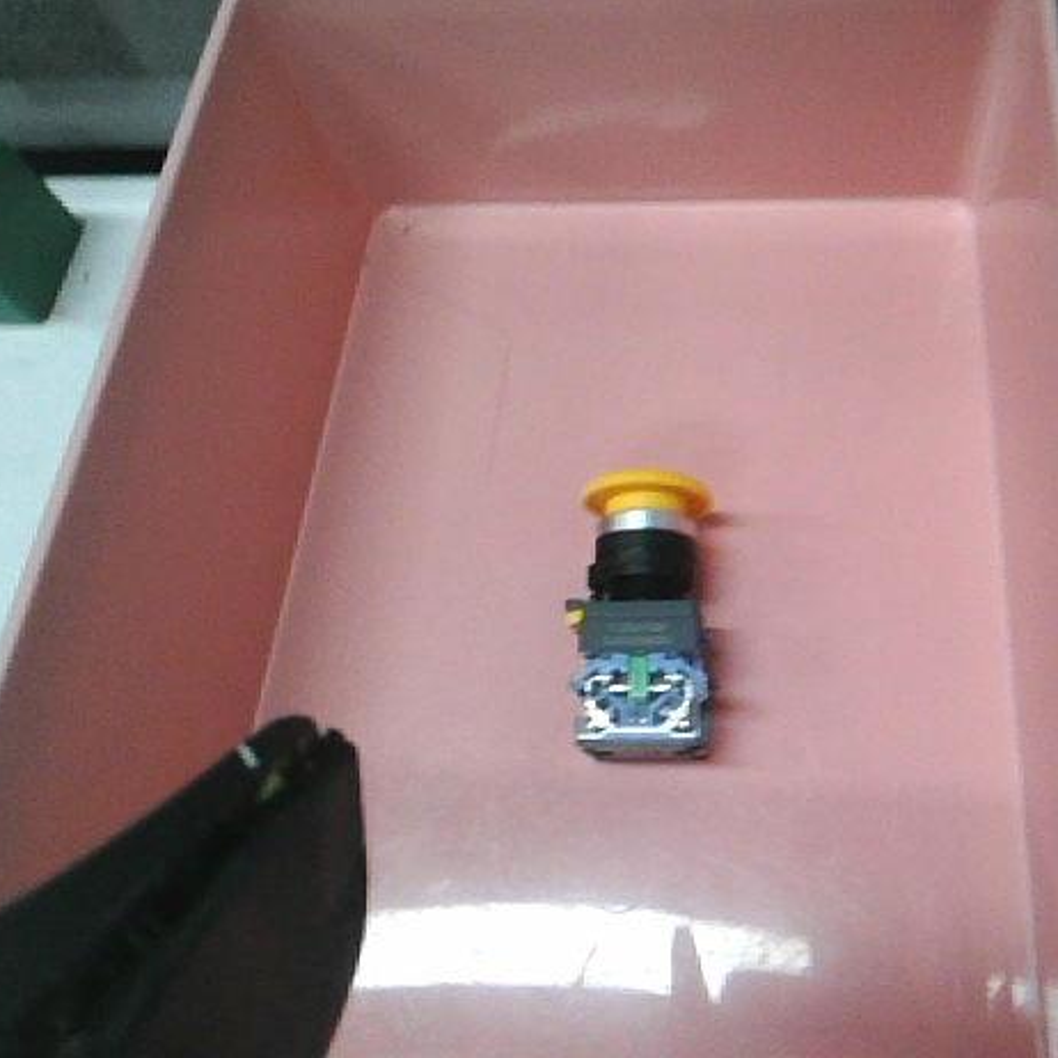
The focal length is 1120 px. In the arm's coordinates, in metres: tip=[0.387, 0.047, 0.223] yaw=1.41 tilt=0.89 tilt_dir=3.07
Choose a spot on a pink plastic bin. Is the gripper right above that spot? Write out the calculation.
Pink plastic bin: pixel (516, 232)
Where the gripper would land: (800, 996)
Offset right in the image ≈ -0.086 m
Offset up in the image ≈ 0.249 m
Image right, in the arm's axes = (cos(yaw), sin(yaw)) = (cos(1.41), sin(1.41)) = (0.160, 0.987)
Image up, in the arm's axes = (-sin(yaw), cos(yaw)) = (-0.987, 0.160)
Move = offset right × image right + offset up × image up = -0.086 × (0.160, 0.987) + 0.249 × (-0.987, 0.160) = (-0.260, -0.045) m
New position = tip + move = (0.387, 0.047) + (-0.260, -0.045) = (0.127, 0.002) m
Length of the move = √((-0.260)² + (-0.045)²) = 0.264 m
Lined up (within 0.02 m)? 0.264 ≥ 0.02, so no
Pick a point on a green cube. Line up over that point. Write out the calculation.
Green cube: pixel (21, 234)
Where the gripper would land: (800, 996)
Offset right in the image ≈ -0.255 m
Offset up in the image ≈ 0.244 m
Image right, in the arm's axes = (cos(yaw), sin(yaw)) = (cos(1.41), sin(1.41)) = (0.160, 0.987)
Image up, in the arm's axes = (-sin(yaw), cos(yaw)) = (-0.987, 0.160)
Move = offset right × image right + offset up × image up = -0.255 × (0.160, 0.987) + 0.244 × (-0.987, 0.160) = (-0.282, -0.213) m
New position = tip + move = (0.387, 0.047) + (-0.282, -0.213) = (0.105, -0.166) m
Length of the move = √((-0.282)² + (-0.213)²) = 0.353 m
Lined up already (within 0.02 m)? 0.353 ≥ 0.02, so no
